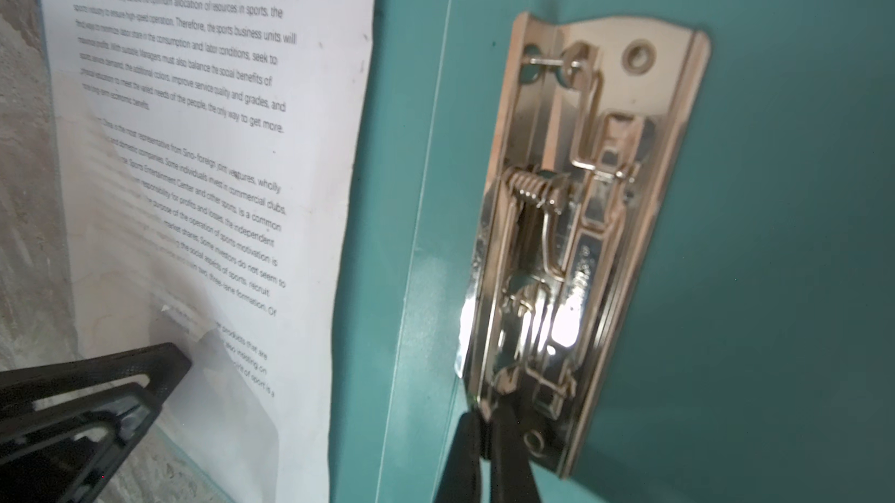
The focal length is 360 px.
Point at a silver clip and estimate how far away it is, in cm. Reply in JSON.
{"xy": [589, 219], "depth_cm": 7.7}
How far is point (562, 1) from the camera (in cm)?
7.5
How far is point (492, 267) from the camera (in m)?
0.085
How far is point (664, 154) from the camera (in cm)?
7.0
